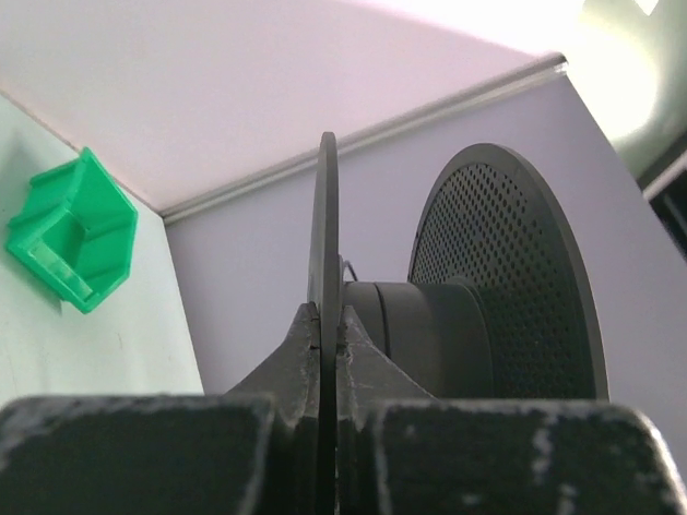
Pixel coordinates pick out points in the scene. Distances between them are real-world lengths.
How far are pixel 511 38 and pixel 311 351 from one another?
0.974m

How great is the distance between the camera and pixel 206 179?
98.4 cm

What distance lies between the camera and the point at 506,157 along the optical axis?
0.166 m

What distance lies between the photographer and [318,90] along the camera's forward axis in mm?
851

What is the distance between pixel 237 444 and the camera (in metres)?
0.032

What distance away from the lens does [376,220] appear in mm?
985

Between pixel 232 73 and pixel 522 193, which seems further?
pixel 232 73

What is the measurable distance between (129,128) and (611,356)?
0.916 m

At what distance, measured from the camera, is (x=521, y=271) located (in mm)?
152

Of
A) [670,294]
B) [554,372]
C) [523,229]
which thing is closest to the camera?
[554,372]

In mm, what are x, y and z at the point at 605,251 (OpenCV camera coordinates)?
(493, -11, 886)

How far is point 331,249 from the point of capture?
0.121 metres

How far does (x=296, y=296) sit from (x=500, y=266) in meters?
0.821

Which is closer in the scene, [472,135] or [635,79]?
[472,135]

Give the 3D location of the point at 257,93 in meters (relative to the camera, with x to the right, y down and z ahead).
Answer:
(-0.148, -0.282, 0.805)

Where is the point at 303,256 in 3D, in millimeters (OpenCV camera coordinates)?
(-85, -1, 990)

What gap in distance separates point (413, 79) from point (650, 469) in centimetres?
96.5

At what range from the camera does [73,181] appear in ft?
1.778

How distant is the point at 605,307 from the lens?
0.855 m

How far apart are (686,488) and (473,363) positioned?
0.833 meters

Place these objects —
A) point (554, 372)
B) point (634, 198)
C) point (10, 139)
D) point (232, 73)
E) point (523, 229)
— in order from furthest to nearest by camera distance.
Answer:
point (634, 198)
point (232, 73)
point (10, 139)
point (523, 229)
point (554, 372)

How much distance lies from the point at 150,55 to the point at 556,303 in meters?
0.696

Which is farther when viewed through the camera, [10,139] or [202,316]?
[202,316]
